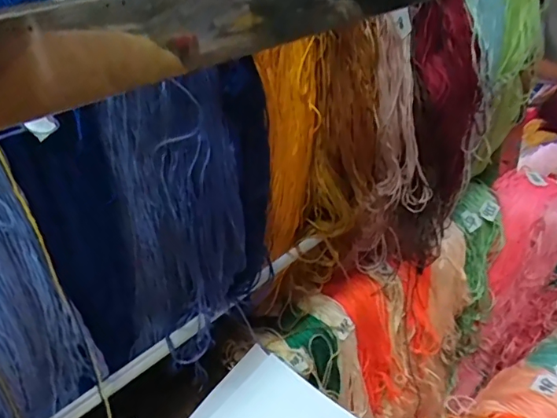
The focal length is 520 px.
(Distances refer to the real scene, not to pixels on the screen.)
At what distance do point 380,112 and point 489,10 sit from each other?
0.159 metres

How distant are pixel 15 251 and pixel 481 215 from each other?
500mm

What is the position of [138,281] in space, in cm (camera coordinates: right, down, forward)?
(-8.0, 4.1, 29.5)

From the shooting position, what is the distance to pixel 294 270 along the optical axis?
1.343 ft

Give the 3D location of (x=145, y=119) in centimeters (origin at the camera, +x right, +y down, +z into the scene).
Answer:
(-6.7, -4.5, 26.0)

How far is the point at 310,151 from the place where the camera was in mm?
350

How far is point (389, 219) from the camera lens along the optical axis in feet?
1.424

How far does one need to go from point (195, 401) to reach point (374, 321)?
0.611 feet

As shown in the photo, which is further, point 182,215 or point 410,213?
point 410,213

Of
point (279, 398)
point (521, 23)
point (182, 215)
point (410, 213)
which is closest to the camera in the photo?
point (182, 215)

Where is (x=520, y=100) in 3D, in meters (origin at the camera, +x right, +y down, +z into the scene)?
(0.246, -0.110, 0.526)

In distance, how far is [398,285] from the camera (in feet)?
1.618

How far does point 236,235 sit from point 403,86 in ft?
0.603

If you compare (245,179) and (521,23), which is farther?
(521,23)

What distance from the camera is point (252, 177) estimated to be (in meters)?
0.317

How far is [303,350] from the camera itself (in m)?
0.417

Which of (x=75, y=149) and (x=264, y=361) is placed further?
(x=264, y=361)

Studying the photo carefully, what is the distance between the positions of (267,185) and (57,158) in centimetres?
13.8

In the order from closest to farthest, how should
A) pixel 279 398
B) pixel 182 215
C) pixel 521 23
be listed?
pixel 182 215 < pixel 279 398 < pixel 521 23

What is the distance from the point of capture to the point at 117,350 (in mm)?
305

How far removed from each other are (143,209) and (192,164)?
0.036 m

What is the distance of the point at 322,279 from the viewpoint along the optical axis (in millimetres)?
421

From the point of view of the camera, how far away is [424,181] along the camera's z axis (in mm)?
421
